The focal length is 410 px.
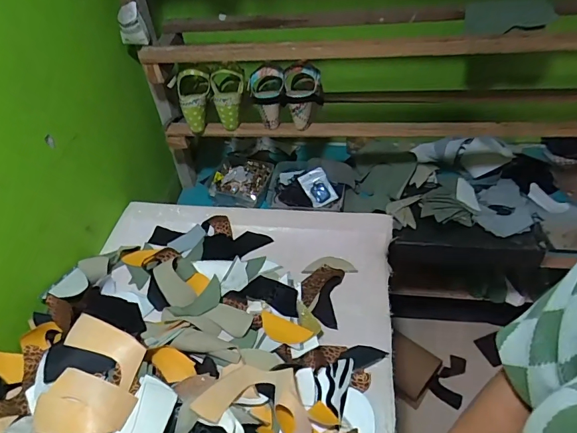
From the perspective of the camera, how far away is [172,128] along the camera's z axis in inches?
39.51

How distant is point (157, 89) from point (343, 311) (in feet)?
2.175

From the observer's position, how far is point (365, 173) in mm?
1151

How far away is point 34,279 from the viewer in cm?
70.2

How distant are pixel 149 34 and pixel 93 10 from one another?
117 millimetres

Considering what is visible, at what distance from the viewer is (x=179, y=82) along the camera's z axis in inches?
35.77

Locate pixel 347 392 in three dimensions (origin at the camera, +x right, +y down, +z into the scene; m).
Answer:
(0.093, 0.277, 0.652)

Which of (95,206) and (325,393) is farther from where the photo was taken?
(95,206)

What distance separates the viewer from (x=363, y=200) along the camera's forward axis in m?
1.131

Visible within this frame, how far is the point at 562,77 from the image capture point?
3.234 ft

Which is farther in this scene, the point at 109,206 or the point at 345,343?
the point at 109,206

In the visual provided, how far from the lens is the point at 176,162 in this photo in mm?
1155

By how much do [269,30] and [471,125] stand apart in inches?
19.58

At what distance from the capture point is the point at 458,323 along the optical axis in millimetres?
1489

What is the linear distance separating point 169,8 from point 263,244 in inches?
26.23

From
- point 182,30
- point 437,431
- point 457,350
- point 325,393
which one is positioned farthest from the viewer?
point 457,350

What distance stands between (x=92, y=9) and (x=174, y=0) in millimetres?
311

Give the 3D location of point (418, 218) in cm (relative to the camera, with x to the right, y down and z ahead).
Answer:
(32.9, 0.6, 105.5)

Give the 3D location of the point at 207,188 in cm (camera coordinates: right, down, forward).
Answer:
(-23.3, -8.1, 116.8)

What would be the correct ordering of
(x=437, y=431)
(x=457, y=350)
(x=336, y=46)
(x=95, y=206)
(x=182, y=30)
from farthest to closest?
(x=457, y=350), (x=437, y=431), (x=182, y=30), (x=95, y=206), (x=336, y=46)

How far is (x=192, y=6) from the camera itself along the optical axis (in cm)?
107.4

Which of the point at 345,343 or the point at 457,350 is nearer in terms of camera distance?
the point at 345,343

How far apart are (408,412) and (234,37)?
3.979 ft
